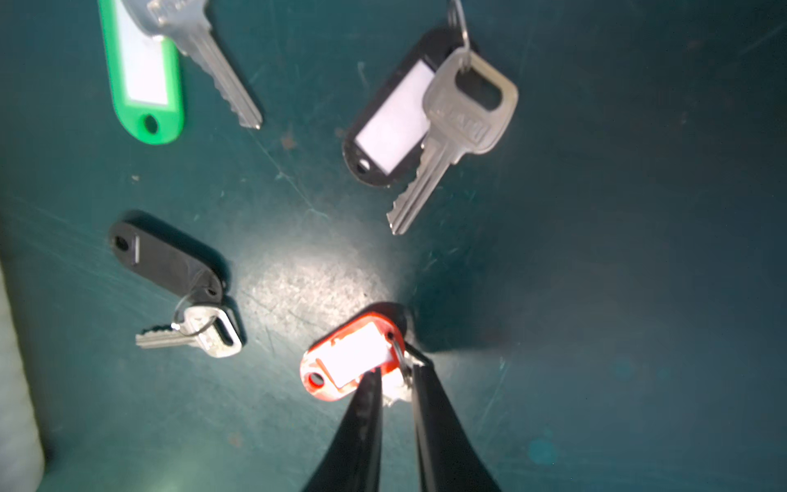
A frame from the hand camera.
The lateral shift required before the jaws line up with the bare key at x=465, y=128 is 16 millimeters to the right.
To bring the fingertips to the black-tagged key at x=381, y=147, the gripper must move 9 millimeters to the left, 72 millimeters up and 26 millimeters forward.
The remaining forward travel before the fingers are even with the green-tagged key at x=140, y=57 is 38 millimeters.
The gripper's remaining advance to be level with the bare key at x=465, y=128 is 24 millimeters.
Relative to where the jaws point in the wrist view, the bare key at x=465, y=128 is 78 millimeters up.
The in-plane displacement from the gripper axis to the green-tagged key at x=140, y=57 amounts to 85 millimeters to the left and 96 millimeters up.
